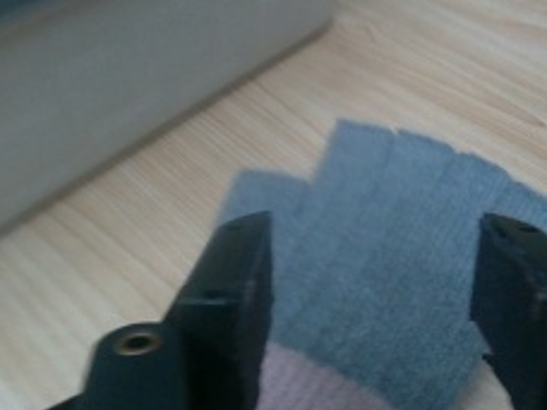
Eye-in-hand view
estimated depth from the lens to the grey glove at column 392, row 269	16.4 cm
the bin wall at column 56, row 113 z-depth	18.3 cm
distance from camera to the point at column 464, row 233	17.1 cm
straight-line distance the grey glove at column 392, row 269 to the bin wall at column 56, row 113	12.2 cm
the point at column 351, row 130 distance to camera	21.6 cm
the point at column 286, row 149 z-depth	21.6 cm
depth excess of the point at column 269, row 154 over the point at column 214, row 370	14.1 cm
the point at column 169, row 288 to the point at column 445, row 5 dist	20.6 cm
